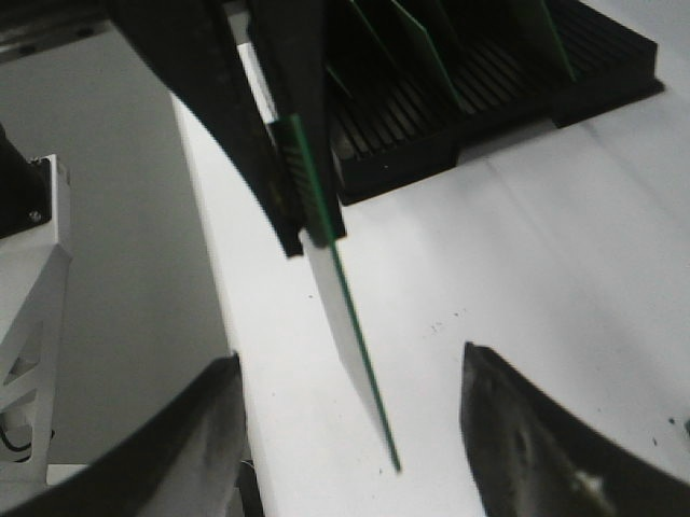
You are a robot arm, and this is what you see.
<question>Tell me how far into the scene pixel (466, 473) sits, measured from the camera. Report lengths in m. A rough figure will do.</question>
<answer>approximately 0.28 m</answer>
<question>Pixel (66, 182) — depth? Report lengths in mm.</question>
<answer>approximately 503 mm</answer>
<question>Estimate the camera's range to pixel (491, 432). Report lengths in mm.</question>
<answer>approximately 95 mm</answer>
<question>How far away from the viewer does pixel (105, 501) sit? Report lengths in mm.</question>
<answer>approximately 66 mm</answer>
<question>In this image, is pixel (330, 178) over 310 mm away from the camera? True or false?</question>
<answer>false</answer>
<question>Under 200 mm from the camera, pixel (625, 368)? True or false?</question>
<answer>false</answer>
